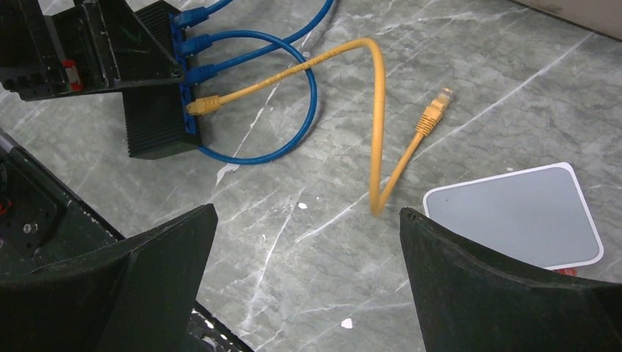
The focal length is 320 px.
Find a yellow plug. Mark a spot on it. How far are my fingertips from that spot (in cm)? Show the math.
Where the fingertips would meet: at (304, 214), depth ≈ 14.9 cm
Yellow plug: at (433, 114), depth ≈ 25.7 cm
Ahead = object depth - fingertip depth = 25.7 - 14.9 = 10.8 cm
Right of the fingertips ≈ 10.0 cm
Down from the fingertips ≈ -6.8 cm
Straight-line distance = sqrt(ahead^2 + right^2 + down^2) = sqrt(10.8^2 + 10.0^2 + (-6.8)^2) = 16.2 cm
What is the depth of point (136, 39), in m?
0.236
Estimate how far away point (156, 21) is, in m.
0.297
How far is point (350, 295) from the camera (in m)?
0.268
